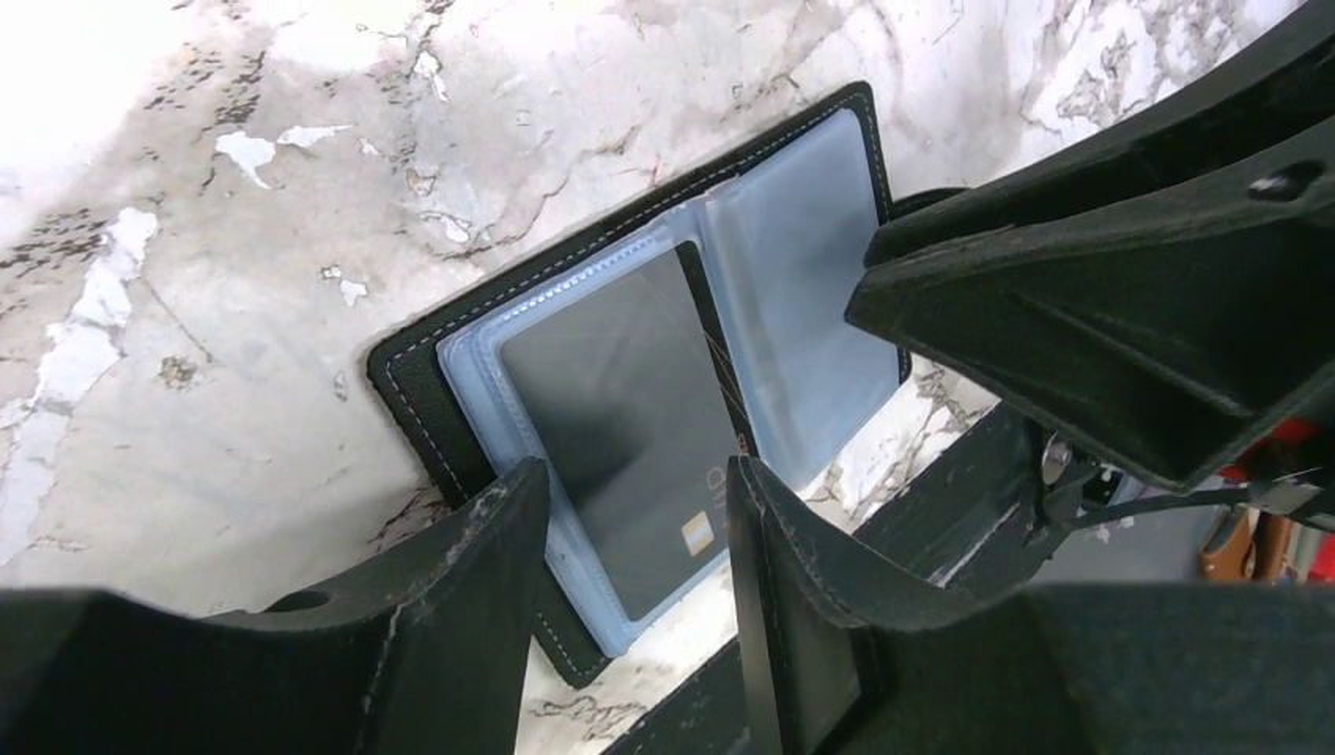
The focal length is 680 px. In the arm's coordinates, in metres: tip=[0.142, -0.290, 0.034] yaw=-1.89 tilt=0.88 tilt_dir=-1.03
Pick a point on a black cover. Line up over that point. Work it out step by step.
Black cover: pixel (410, 384)
Where the gripper would land: (594, 449)
Error right in the image: about -0.041 m
Error up in the image: about 0.022 m
Image right, in the arm's axes = (cos(yaw), sin(yaw)) = (cos(-1.89), sin(-1.89)) = (-0.314, -0.949)
Image up, in the arm's axes = (-sin(yaw), cos(yaw)) = (0.949, -0.314)
Move = error right * image right + error up * image up = -0.041 * (-0.314, -0.949) + 0.022 * (0.949, -0.314) = (0.034, 0.032) m
Target = tip + move = (0.142, -0.290) + (0.034, 0.032) = (0.176, -0.258) m
Length of the move = sqrt(0.034^2 + 0.032^2) = 0.047 m
Lined up to begin with (within 0.02 m)? 0.047 >= 0.02, so no
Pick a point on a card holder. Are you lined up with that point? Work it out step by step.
Card holder: pixel (748, 235)
Where the gripper would land: (594, 449)
Error right in the image: about 0.046 m
Error up in the image: about 0.050 m
Image right, in the arm's axes = (cos(yaw), sin(yaw)) = (cos(-1.89), sin(-1.89)) = (-0.314, -0.949)
Image up, in the arm's axes = (-sin(yaw), cos(yaw)) = (0.949, -0.314)
Move = error right * image right + error up * image up = 0.046 * (-0.314, -0.949) + 0.050 * (0.949, -0.314) = (0.033, -0.059) m
Target = tip + move = (0.142, -0.290) + (0.033, -0.059) = (0.175, -0.349) m
Length of the move = sqrt(0.033^2 + (-0.059)^2) = 0.068 m
Lined up (within 0.02 m)? 0.068 >= 0.02, so no
